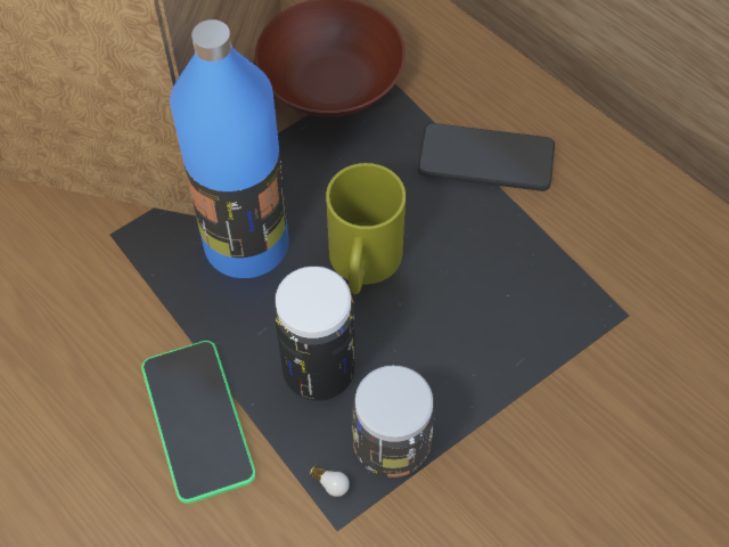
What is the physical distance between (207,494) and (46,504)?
0.489 feet

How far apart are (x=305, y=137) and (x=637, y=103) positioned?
527 mm

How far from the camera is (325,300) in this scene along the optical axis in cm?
96.1

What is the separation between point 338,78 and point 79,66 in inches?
13.76

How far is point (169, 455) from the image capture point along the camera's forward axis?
1033 mm

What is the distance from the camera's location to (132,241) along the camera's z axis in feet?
3.81

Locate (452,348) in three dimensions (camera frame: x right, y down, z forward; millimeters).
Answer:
(86, 72, 1098)

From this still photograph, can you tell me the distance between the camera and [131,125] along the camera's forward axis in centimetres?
106.0

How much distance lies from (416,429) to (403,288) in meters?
0.21

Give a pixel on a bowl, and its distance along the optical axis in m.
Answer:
(330, 56), 1.280 m

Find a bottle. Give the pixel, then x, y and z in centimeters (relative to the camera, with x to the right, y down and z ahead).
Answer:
[231,155], at (-11.3, -10.1, 95.9)

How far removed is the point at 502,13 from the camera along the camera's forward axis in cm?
161.9

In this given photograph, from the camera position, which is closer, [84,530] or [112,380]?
[84,530]

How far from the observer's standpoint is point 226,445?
103.8cm

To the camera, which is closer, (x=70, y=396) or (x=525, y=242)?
(x=70, y=396)

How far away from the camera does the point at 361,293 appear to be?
3.704 feet

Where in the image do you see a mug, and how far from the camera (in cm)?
(366, 206), 114.3 cm

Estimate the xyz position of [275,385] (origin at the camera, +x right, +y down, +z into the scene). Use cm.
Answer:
(-8.6, 10.7, 107.8)

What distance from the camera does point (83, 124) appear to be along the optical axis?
1.08 meters

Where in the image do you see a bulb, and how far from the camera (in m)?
[330,481], 1.008 m
